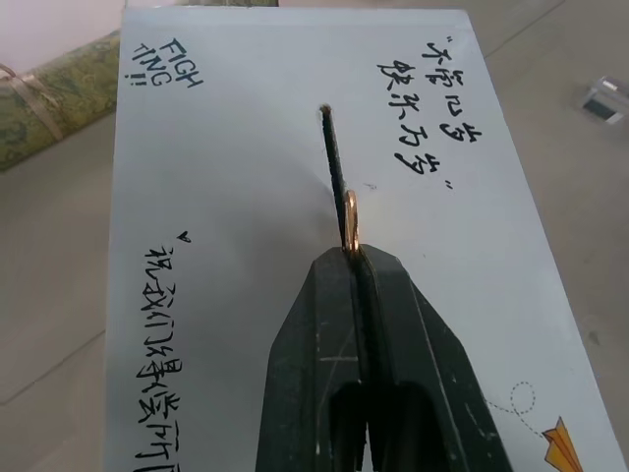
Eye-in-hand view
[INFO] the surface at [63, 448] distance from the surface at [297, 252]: 19 cm
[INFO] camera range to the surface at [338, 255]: 10 cm
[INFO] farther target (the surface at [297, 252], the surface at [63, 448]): The surface at [63, 448]
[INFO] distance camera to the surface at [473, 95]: 14 cm
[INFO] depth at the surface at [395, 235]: 11 cm
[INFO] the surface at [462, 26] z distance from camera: 15 cm
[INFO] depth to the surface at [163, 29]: 14 cm
